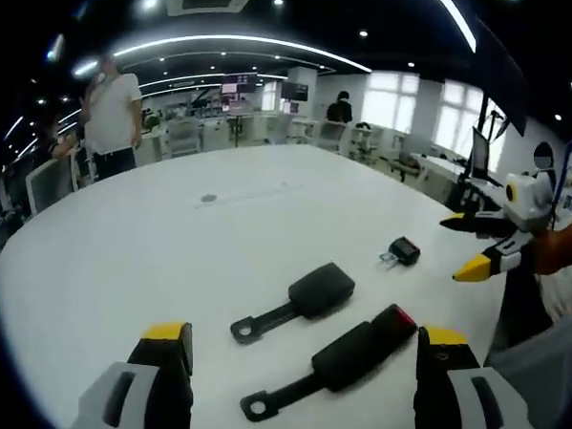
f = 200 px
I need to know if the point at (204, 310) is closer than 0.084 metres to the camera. no
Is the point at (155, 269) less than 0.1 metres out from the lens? no
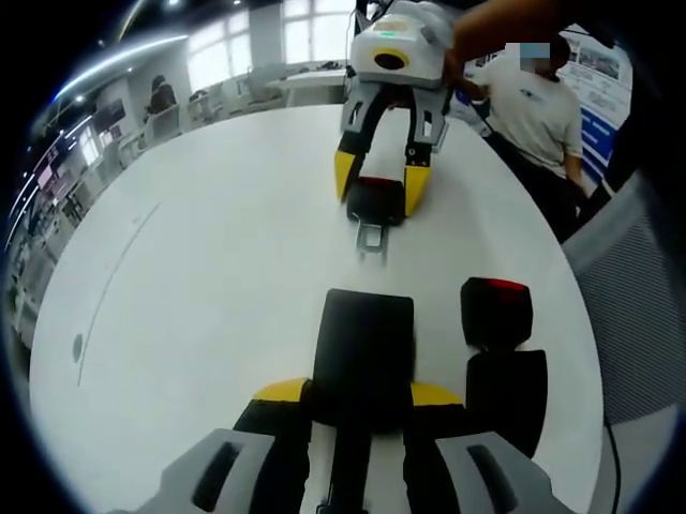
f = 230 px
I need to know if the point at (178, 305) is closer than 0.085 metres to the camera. no
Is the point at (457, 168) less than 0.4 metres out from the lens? yes
